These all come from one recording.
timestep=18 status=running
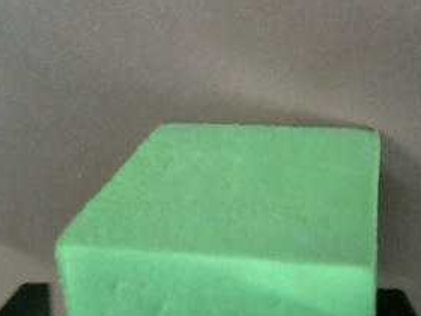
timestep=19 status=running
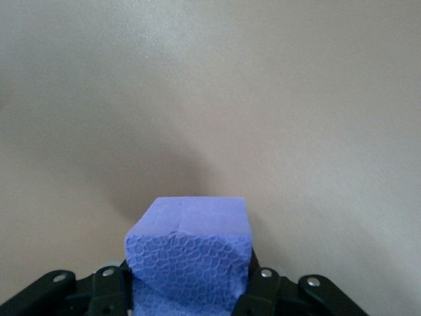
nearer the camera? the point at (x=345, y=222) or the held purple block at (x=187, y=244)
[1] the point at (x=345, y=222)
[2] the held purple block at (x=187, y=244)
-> [2] the held purple block at (x=187, y=244)
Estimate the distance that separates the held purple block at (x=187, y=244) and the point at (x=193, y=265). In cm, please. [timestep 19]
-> 1 cm
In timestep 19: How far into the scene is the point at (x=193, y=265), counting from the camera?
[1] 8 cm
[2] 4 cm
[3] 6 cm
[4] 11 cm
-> [4] 11 cm
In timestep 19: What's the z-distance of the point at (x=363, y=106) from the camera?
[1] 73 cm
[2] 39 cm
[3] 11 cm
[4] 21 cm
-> [4] 21 cm
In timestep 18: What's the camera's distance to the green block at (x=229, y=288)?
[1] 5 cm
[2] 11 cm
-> [2] 11 cm
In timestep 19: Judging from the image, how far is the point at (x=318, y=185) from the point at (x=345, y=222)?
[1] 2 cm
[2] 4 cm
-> [2] 4 cm
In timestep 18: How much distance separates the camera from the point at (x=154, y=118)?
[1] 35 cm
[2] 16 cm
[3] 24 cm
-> [2] 16 cm
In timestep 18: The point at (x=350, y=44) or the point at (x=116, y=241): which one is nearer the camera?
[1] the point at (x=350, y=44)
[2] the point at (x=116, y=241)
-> [2] the point at (x=116, y=241)
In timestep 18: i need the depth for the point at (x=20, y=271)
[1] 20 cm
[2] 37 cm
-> [1] 20 cm
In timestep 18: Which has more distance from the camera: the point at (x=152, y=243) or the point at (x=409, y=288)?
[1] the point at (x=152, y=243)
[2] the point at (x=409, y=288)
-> [2] the point at (x=409, y=288)
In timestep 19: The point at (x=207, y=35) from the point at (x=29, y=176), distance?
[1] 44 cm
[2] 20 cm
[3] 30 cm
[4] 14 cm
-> [2] 20 cm
